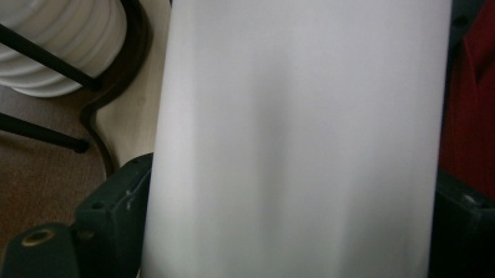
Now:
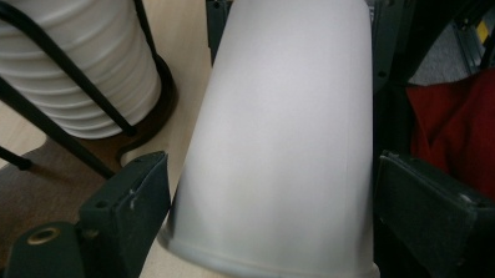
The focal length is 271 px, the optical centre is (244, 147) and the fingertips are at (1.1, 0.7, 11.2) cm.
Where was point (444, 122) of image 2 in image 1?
out of view
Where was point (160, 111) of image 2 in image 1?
[129, 55]
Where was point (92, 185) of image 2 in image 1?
[58, 154]
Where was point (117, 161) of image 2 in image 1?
[85, 124]
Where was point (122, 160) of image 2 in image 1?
[92, 122]
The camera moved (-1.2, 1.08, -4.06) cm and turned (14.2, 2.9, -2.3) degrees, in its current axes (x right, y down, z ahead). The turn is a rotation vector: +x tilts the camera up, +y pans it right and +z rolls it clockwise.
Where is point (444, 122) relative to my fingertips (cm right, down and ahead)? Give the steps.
In image 1: out of view, so can't triangulate
Depth ≈ 26.8 cm
Right of the camera ≈ 20.0 cm
Down from the camera ≈ -2.5 cm
Offset = (right, down, depth) - fingertips = (20.0, -2.5, 26.8) - (1.1, 0.7, 11.2) = (18.9, -3.2, 15.6) cm
Between the fingers? no
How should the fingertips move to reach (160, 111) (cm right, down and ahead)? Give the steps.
In image 1: (129, 55)
Lens distortion: small
Corrected for the turn = (129, 55) rotated by (-14.2, -2.9, 2.3) degrees = (121, 120)
Shift in x = 121 - 160 = -39 px
Pixels from centre = 121 - 244 = -123 px
Depth = (focal length × move right - pixels from centre × move ahead) / shift = (271 × (-1.2) - (-123) × (-4.06)) / (-39) = (-325.2 - 499.38) / (-39) = -824.58 / (-39) = 21.1 cm
Right of the camera = (x - centre x) × depth / focal length = (160 - 244) × 21.1 / 271 = -6.5 cm
Down from the camera = (y - centre y) × depth / focal length = (111 - 147) × 21.1 / 271 = -2.8 cm
Offset = (right, down, depth) - fingertips = (-6.5, -2.8, 21.1) - (1.1, 0.7, 11.2) = (-7.6, -3.5, 9.9) cm
Between the fingers? no
